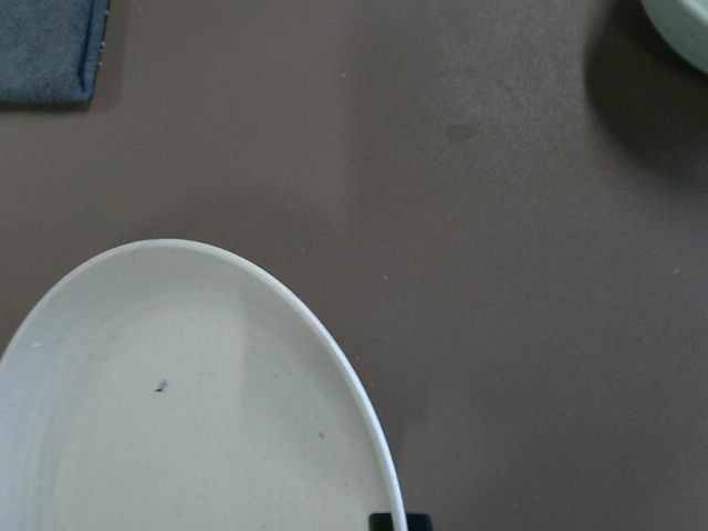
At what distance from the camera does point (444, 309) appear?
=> approx. 22.1 centimeters
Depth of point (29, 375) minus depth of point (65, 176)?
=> approx. -6.4 centimeters
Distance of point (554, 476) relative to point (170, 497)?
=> approx. 15.1 centimeters
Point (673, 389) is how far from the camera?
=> approx. 19.7 centimeters
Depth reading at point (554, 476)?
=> approx. 20.3 centimeters
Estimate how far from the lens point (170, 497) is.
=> approx. 19.7 centimeters
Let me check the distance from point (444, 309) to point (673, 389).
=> approx. 9.2 centimeters
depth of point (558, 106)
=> approx. 22.1 centimeters
